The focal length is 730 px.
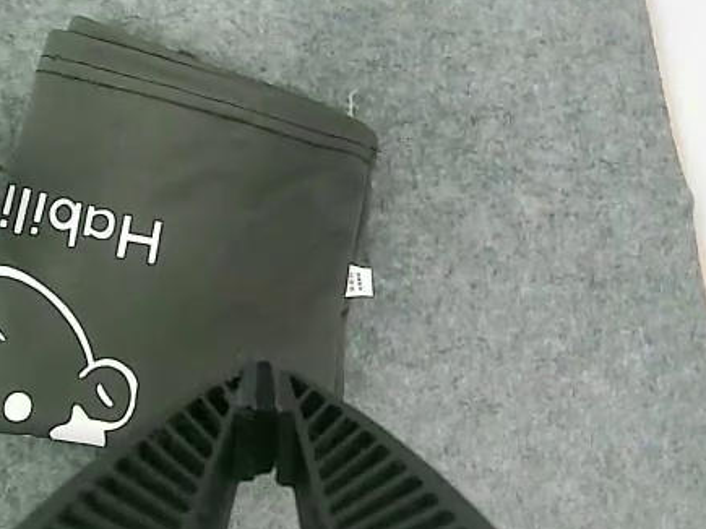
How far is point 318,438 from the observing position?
11.2cm

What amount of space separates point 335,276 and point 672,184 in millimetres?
241

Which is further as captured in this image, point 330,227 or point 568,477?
point 568,477

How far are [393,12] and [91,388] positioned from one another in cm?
24.7

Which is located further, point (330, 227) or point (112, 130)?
point (330, 227)

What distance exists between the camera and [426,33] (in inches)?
15.80

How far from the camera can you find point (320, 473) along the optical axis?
0.10m

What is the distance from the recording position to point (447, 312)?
0.38m

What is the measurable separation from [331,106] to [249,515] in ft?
0.67

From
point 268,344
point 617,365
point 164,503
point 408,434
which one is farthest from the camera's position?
point 617,365

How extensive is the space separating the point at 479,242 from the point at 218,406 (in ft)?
0.95

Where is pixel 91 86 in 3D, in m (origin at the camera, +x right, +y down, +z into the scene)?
(-0.109, -0.074, 0.301)

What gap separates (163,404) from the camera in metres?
0.31

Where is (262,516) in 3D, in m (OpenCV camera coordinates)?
(-0.041, 0.115, 0.331)

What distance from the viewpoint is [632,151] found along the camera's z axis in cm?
44.5

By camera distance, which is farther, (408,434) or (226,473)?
(408,434)

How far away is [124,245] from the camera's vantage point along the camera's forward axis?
309 mm

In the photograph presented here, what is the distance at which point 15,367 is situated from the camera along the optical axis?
0.926 feet

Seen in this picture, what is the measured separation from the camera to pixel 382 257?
14.67 inches

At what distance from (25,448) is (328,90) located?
22.0 centimetres

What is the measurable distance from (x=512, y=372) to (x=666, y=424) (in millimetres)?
105

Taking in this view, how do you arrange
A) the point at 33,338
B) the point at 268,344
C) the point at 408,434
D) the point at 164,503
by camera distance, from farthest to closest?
the point at 408,434 > the point at 268,344 > the point at 33,338 > the point at 164,503

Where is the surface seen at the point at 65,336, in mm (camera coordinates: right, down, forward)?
(-117, 30, 295)
